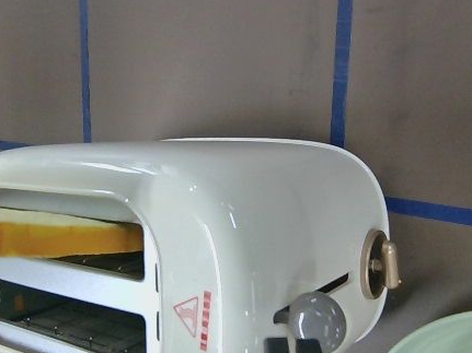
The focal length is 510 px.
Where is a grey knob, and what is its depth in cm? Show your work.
Position in the image: (317, 317)
Endpoints: (290, 304), (344, 334)
Span in the image = √((344 − 290)² + (334 − 304)²) = 62 px
Physical span ≈ 2.3 cm
Distance = focal length × physical span / span in the image = 510 × 2.3 / 62 = 18.9 cm
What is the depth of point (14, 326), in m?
0.286
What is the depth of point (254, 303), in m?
0.193
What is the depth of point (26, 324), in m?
0.294
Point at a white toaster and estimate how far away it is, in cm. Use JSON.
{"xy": [255, 224], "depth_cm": 20.3}
